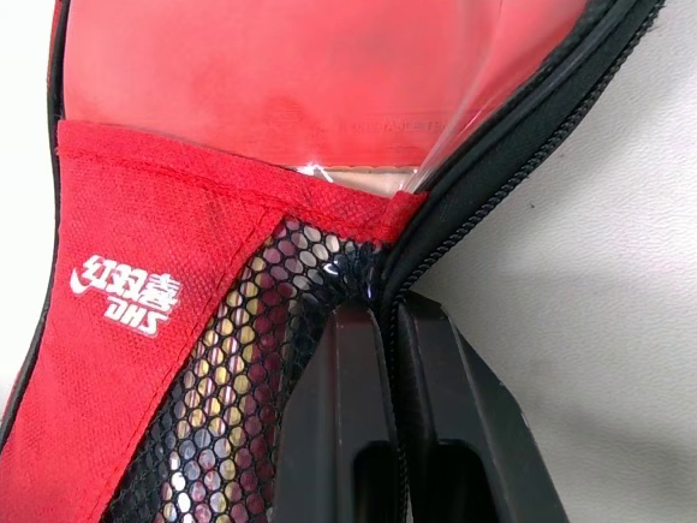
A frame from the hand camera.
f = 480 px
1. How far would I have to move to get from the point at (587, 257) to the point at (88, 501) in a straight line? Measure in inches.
Roughly 5in.
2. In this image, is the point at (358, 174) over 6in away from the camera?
No.
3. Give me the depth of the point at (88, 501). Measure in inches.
Roughly 5in.
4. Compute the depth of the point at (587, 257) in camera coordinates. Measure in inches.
Roughly 4in.
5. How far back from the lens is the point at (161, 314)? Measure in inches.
Roughly 4in.
